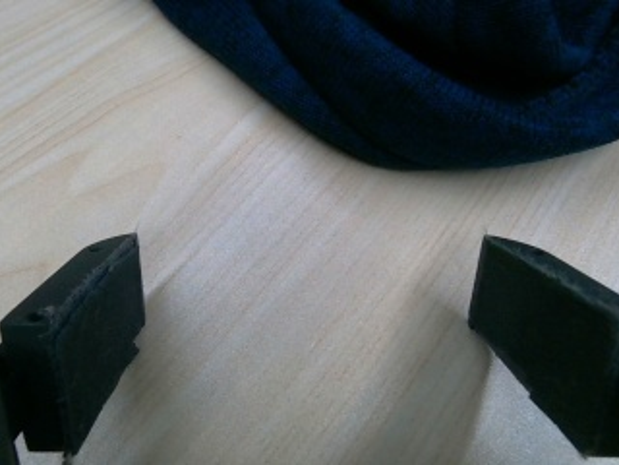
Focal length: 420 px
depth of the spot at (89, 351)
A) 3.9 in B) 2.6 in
B

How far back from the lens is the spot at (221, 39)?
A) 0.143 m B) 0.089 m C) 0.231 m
A

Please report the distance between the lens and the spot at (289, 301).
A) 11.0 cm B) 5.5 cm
A

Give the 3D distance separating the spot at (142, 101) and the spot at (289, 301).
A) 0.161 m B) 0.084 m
B

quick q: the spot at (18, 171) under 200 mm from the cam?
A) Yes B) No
A

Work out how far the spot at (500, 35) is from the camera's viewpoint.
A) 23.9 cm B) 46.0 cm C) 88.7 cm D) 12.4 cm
D

